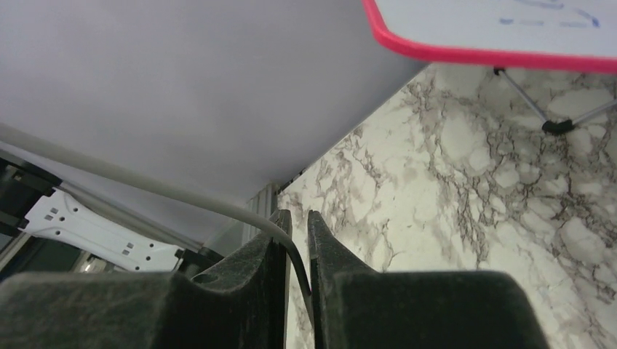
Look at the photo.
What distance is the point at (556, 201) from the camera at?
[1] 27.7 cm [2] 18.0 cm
[1] 27.7 cm

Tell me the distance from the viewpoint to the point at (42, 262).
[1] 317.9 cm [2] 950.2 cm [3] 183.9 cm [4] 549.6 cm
[3] 183.9 cm

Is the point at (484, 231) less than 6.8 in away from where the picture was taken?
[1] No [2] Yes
[1] No

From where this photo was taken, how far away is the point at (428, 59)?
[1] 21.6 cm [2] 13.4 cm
[2] 13.4 cm

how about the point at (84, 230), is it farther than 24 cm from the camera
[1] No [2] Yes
[2] Yes

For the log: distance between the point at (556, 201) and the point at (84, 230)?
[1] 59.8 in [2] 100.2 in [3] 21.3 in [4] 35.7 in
[3] 21.3 in

